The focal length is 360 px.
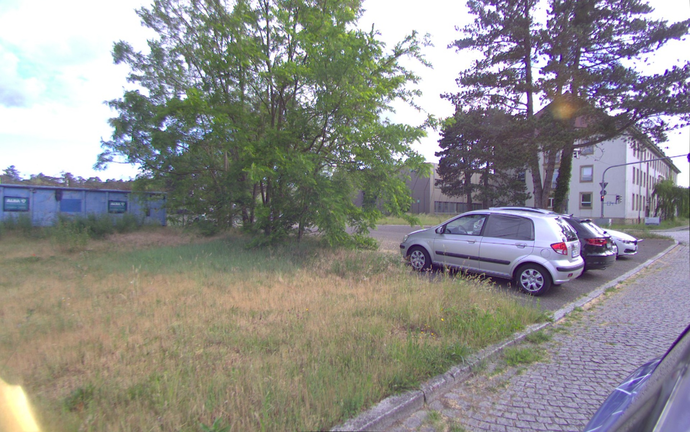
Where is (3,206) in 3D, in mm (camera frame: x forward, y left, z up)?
(12000, 11328, 167)

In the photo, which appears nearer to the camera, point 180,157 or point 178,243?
point 178,243

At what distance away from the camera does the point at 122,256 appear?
8.27 metres

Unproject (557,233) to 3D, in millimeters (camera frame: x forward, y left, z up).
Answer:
(6399, -3896, -368)

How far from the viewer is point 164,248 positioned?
8.75 metres

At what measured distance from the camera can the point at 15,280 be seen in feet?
20.3

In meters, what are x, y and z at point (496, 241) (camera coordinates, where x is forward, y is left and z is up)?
(7.01, -3.06, -0.57)

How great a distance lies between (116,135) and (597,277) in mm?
14615

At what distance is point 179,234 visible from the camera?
1047cm

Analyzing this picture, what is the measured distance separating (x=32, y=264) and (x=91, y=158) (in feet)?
13.2

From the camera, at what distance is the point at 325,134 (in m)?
9.32

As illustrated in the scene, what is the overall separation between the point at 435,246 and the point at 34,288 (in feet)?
23.8

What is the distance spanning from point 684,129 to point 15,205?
97.6 ft

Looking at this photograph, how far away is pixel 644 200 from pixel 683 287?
5818 cm

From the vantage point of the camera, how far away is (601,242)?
811 cm

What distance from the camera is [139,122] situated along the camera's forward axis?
428 inches

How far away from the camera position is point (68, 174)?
15.1 meters

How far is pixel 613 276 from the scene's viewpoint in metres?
8.67

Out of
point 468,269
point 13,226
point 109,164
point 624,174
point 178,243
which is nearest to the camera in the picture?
point 468,269

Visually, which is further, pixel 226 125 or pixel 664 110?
pixel 664 110

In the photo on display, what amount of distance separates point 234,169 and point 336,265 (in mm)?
4586

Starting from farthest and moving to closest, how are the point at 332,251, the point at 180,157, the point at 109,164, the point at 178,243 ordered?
the point at 180,157, the point at 109,164, the point at 178,243, the point at 332,251

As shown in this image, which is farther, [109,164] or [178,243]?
[109,164]
